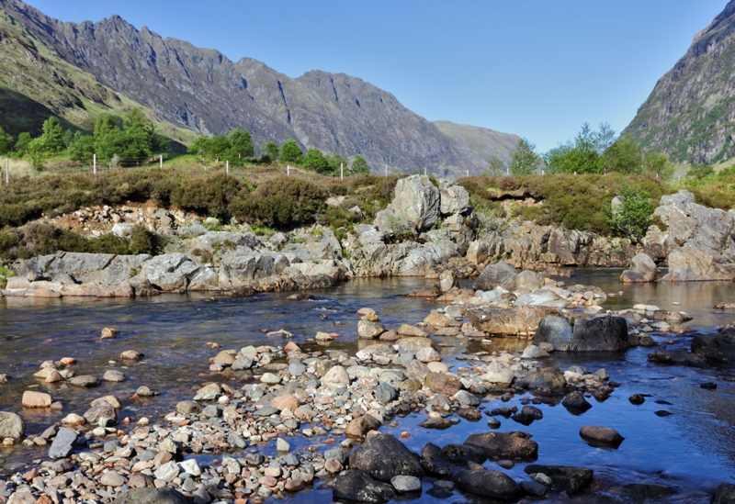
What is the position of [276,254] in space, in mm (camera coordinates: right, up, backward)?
(-5816, -175, -34125)

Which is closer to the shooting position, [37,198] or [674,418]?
[674,418]

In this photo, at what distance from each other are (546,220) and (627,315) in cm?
3090

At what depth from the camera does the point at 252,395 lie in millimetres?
12148

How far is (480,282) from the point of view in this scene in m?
29.6

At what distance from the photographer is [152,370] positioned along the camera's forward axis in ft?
47.0

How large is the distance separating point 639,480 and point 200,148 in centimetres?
6493

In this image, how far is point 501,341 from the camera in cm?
1836

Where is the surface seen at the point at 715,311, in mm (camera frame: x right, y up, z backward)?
(14910, -2561, -23000)

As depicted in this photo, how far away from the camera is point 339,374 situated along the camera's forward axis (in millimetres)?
13172

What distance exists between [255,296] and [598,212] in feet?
121

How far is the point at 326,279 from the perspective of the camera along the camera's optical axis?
33.4 meters

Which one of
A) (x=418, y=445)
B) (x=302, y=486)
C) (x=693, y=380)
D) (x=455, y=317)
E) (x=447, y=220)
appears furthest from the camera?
(x=447, y=220)

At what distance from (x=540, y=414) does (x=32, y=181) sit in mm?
41975

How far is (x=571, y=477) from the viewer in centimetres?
812

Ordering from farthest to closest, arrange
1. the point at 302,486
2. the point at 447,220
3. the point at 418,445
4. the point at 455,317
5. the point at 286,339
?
the point at 447,220 > the point at 455,317 > the point at 286,339 > the point at 418,445 > the point at 302,486

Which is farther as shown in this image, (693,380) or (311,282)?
(311,282)

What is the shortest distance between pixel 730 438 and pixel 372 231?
3154 centimetres

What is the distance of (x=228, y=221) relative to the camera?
42562 millimetres

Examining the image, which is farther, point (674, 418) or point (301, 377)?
point (301, 377)

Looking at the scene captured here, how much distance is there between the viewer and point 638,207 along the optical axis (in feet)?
161

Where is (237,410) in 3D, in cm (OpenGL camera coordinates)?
(-269, -329, -1109)

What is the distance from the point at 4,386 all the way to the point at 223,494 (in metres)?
8.09
